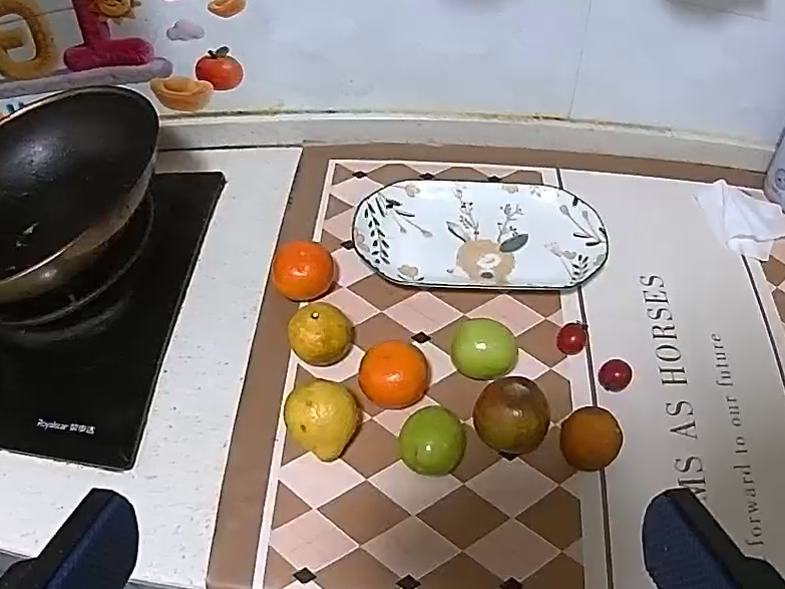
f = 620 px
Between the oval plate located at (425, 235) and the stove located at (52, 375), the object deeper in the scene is the oval plate.
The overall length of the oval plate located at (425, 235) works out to 0.275 m.
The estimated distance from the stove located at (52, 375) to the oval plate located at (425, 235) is 0.425 m.
